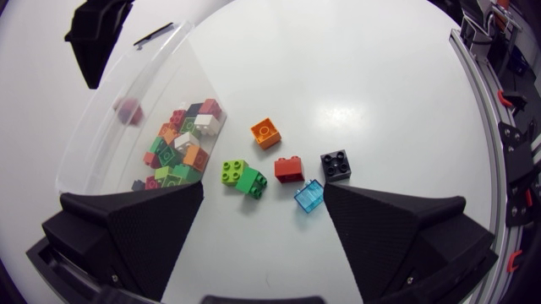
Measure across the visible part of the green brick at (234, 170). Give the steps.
Physical span ≈ 3.2 cm
Endpoints: (234, 160), (234, 184)
Apparent span = 184 - 160 = 24 px
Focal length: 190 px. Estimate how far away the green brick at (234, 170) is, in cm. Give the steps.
Distance from the camera = focal length * physical span / apparent span = 190 * 3.2 / 24 = 25.3 cm
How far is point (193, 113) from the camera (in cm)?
25.3
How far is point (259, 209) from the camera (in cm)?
23.4
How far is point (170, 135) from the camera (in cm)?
21.5
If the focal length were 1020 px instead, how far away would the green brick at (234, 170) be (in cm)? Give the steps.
Distance from the camera = focal length * physical span / apparent span = 1020 * 3.2 / 24 = 136.0 cm
